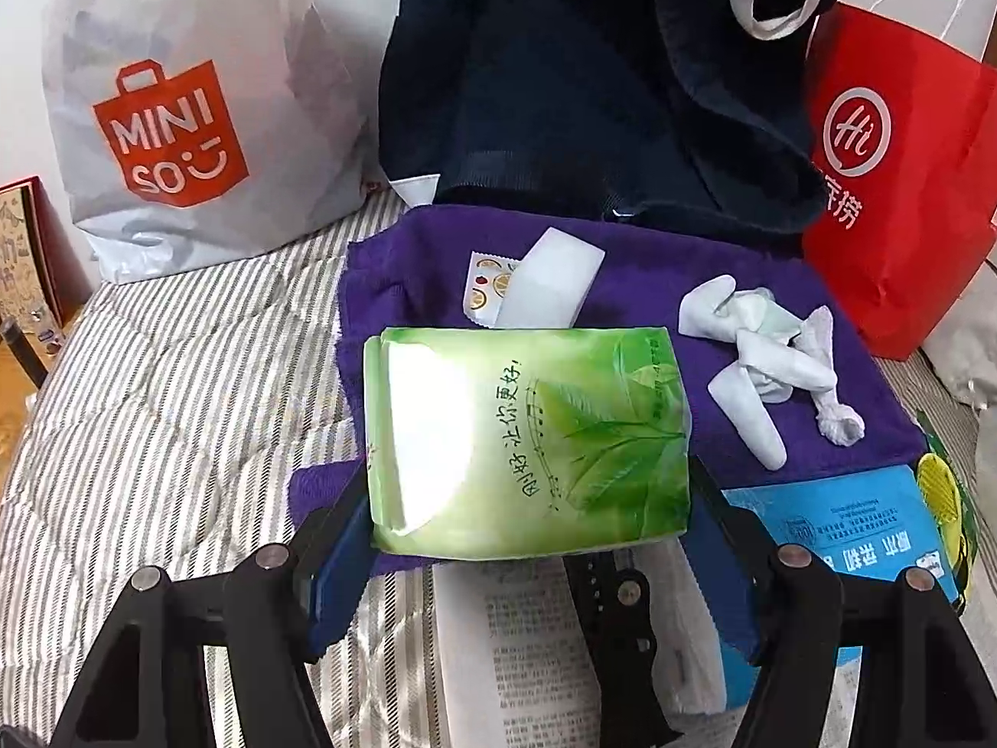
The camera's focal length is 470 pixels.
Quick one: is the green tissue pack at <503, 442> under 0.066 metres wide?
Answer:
Yes
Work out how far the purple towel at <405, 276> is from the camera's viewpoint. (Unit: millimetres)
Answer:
253 millimetres or so.
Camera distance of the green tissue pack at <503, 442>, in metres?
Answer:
Its depth is about 0.099 metres.
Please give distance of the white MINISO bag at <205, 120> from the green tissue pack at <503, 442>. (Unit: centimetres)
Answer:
Estimated: 24.4 centimetres.
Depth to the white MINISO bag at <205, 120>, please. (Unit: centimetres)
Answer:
It's roughly 19.2 centimetres from the lens.
